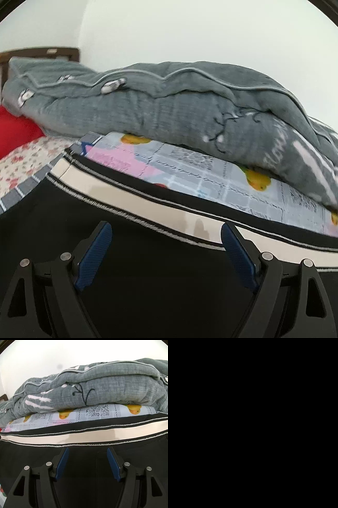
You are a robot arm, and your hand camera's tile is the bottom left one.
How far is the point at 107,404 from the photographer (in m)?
0.254

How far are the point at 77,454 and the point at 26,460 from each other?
0.480 feet

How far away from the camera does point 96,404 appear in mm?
266

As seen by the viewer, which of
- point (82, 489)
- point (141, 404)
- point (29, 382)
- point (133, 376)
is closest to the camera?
point (82, 489)

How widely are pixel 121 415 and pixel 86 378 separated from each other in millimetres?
151

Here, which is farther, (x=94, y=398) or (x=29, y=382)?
(x=29, y=382)

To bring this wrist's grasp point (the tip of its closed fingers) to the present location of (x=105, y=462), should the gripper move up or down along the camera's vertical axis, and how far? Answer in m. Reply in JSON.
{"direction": "down", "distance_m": 0.024}

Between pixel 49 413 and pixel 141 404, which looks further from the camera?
pixel 49 413

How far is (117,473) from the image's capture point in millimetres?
61

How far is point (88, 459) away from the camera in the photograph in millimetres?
136

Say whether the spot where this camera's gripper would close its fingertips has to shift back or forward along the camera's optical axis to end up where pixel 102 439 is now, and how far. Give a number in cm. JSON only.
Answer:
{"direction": "forward", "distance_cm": 3.5}

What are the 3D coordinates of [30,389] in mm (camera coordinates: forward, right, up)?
(294, -255, 167)

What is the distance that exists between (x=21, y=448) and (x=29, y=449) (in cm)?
4.3

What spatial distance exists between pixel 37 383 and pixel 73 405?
232mm

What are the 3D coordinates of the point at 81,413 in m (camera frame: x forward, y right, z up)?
(0.262, -0.009, 0.035)

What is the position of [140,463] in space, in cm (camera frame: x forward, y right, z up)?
(10.2, 10.1, -6.9)

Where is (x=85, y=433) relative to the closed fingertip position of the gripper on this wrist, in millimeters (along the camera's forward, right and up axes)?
(59, -4, 20)

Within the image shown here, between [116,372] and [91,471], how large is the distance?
0.784 feet

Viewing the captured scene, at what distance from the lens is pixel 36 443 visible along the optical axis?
0.652 ft

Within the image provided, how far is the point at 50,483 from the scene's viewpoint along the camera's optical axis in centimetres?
4.7

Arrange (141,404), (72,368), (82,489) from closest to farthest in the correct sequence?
(82,489) < (141,404) < (72,368)

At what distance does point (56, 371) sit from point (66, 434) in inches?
19.82

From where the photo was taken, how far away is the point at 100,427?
18.7 cm

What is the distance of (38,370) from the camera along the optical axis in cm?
46.1

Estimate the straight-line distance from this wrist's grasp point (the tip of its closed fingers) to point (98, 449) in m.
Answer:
0.029

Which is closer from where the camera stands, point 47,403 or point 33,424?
point 47,403

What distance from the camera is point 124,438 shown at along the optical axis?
150 millimetres
